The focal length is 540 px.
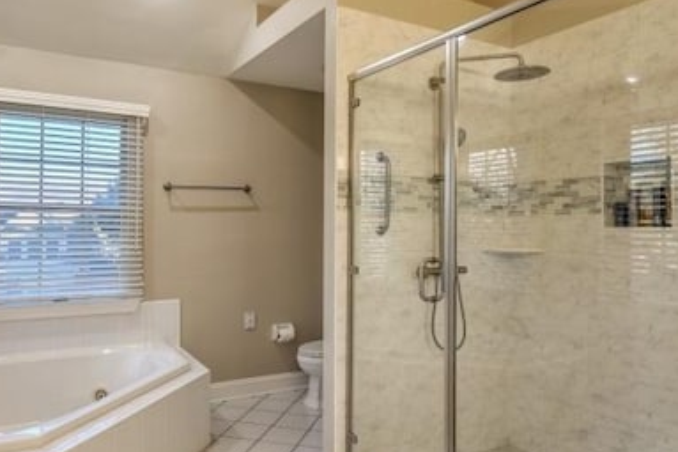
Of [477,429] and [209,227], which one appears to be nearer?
[477,429]

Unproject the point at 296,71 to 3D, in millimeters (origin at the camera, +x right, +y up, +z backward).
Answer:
(-280, 986, -3510)

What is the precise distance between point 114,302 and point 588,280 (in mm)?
2611

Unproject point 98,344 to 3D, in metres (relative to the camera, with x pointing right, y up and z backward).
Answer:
(-1.46, -0.72, -3.15)

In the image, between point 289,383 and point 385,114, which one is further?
point 289,383

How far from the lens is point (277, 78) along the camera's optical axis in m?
3.67

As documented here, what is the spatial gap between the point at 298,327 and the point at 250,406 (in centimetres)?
70

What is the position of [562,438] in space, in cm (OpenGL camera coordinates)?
(103, -99, -248)

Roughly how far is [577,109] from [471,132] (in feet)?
1.62

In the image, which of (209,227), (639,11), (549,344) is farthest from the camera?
(209,227)

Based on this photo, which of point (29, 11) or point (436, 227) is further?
point (29, 11)

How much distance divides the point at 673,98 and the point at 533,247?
2.70 feet

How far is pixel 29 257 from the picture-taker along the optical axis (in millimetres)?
2978

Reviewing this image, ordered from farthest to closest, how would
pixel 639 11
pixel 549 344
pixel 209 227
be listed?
1. pixel 209 227
2. pixel 549 344
3. pixel 639 11

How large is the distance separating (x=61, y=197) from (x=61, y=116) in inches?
18.5

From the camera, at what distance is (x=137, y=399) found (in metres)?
2.31

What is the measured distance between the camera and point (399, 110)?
2420mm

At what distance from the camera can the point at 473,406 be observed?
2.35 m

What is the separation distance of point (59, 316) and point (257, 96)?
1923 mm

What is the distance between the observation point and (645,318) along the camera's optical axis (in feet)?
7.24

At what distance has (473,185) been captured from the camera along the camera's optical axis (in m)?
2.39

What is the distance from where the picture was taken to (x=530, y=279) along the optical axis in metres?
2.59

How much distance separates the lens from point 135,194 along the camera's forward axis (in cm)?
329
